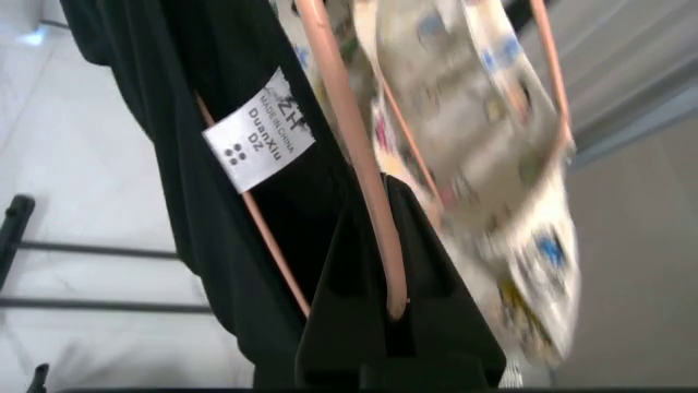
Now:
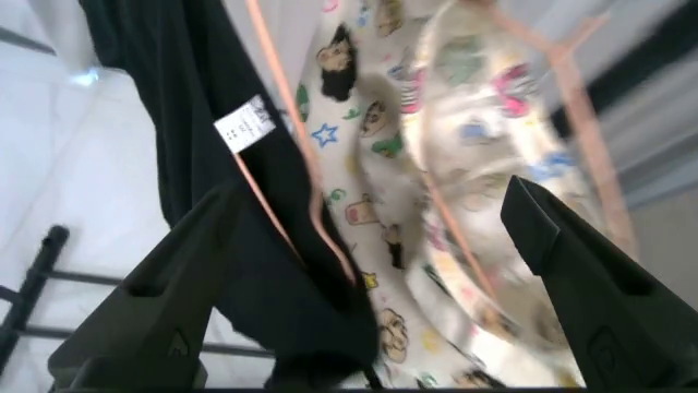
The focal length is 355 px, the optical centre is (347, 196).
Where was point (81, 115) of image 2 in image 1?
[35, 78]
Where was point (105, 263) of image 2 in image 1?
[80, 232]
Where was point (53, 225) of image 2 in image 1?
[17, 195]
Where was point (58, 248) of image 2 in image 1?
[24, 218]
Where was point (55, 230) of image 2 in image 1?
[19, 201]
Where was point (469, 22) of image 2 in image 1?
out of view
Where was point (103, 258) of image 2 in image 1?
[75, 226]
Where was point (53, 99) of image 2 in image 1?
[1, 62]
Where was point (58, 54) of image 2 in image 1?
out of view
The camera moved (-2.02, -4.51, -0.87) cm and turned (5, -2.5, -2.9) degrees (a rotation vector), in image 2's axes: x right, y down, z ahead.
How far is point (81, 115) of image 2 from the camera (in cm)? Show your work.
Same point in image 1: (35, 78)
Lens distortion: small
Without the rotation = (35, 78) rotated by (-5, 2.5, 2.9) degrees = (74, 101)
Parallax in y = 101 − 115 = -14 px
Pixels from centre = 101 − 196 = -95 px
Depth = (focal length × move down − pixels from centre × move ahead) ÷ parallax = (355 × (-4.51) − (-95) × (-0.87)) ÷ (-14) = (-1601.05 − 82.65) ÷ (-14) = -1683.7 ÷ (-14) = 120.3 cm
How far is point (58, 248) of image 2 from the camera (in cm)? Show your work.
Same point in image 1: (24, 218)
Lens distortion: small
Without the rotation = (24, 218) rotated by (-5, 2.5, 2.9) degrees = (48, 232)
Parallax in y = 232 − 248 = -16 px
Pixels from centre = 232 − 196 = 36 px
Depth = (focal length × move down − pixels from centre × move ahead) ÷ parallax = (355 × (-4.51) − 36 × (-0.87)) ÷ (-16) = (-1601.05 − (-31.32)) ÷ (-16) = -1569.73 ÷ (-16) = 98.1 cm
